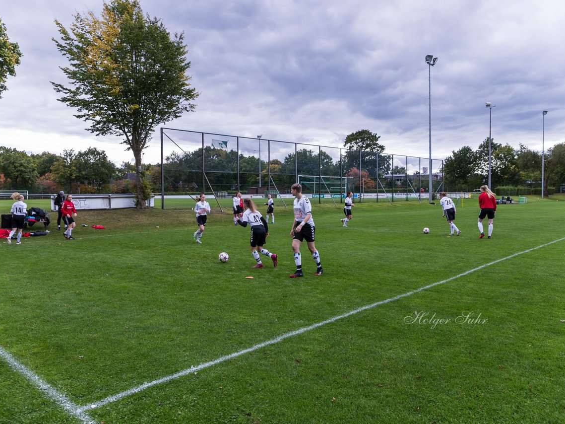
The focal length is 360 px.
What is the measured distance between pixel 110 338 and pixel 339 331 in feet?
9.64

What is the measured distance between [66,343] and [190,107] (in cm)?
2376

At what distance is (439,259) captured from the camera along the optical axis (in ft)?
31.9

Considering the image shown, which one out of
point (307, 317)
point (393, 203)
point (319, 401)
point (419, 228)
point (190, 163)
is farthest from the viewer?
point (393, 203)

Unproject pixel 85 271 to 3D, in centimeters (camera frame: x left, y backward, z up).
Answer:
(471, -873, -141)

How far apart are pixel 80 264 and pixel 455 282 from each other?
9117mm

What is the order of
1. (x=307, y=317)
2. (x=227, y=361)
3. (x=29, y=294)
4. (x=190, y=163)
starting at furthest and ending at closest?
(x=190, y=163) > (x=29, y=294) > (x=307, y=317) > (x=227, y=361)

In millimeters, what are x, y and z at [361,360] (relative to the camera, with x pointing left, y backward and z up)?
(-864, -3976, -1627)

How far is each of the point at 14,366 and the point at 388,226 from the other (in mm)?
17510

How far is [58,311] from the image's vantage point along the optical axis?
18.6ft

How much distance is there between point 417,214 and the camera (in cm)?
2841

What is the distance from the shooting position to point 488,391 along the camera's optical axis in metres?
3.33

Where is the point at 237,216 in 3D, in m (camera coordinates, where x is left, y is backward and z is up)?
(2.53, -20.42, -0.26)

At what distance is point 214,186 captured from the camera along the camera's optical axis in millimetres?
28368

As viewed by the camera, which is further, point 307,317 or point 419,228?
point 419,228

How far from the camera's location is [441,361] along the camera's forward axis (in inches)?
154

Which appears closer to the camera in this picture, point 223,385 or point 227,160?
point 223,385

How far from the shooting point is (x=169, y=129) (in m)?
26.1

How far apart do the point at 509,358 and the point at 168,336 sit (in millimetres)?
4010

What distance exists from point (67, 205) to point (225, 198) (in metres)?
14.1

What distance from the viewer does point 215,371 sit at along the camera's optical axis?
3.78 metres

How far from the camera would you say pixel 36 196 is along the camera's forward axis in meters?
53.0

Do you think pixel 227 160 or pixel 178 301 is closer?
pixel 178 301
